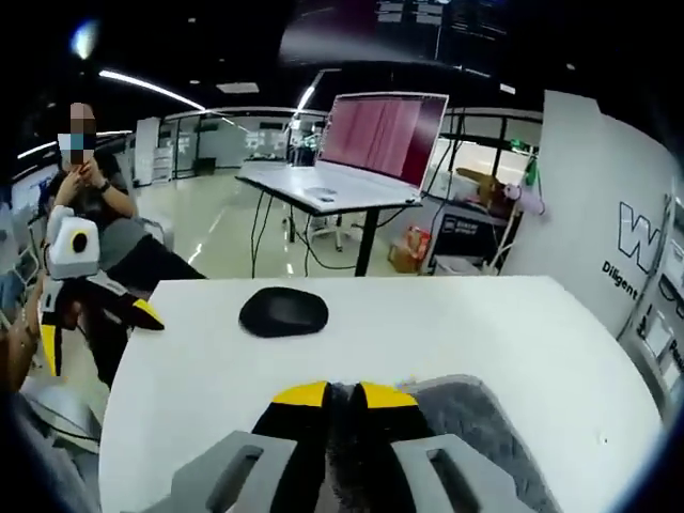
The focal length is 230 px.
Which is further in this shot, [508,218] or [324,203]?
[508,218]

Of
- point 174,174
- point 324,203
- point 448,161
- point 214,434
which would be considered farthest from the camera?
point 174,174

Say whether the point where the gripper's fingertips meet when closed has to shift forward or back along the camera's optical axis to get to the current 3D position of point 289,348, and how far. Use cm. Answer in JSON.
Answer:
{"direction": "forward", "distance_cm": 10.1}

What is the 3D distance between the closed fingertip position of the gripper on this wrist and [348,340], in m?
0.128

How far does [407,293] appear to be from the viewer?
0.361m

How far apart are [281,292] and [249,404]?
0.135 m

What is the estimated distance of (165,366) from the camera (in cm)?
16.4

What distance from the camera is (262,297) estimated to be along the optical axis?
9.72 inches

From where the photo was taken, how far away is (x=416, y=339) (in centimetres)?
26.9

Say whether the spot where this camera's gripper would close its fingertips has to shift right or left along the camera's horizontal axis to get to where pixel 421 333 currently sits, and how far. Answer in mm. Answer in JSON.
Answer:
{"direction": "right", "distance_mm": 92}

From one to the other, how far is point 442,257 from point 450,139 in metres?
2.880

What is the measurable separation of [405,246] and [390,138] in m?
1.803

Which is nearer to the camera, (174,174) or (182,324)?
(182,324)

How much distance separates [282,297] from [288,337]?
0.151 feet

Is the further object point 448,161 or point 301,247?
point 448,161

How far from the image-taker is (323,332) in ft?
0.847

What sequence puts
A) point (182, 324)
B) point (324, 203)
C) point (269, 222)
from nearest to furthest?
1. point (182, 324)
2. point (324, 203)
3. point (269, 222)

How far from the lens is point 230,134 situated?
4482mm

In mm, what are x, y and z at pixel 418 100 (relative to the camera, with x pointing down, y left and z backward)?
(-392, -169, -380)

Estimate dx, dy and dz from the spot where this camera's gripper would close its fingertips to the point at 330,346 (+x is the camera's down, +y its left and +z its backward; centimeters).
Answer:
(2.6, 2.6, -11.3)

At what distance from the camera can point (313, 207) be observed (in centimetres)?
29.4

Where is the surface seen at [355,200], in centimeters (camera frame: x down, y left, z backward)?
(-11.5, -1.8, -34.1)

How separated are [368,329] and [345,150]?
48.4 centimetres

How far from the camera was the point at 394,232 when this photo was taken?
246.5cm

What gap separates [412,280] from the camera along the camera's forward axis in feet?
1.317

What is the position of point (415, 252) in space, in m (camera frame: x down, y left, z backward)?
(-0.195, -0.673, -2.054)

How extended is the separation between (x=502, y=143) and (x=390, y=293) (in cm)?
364.2
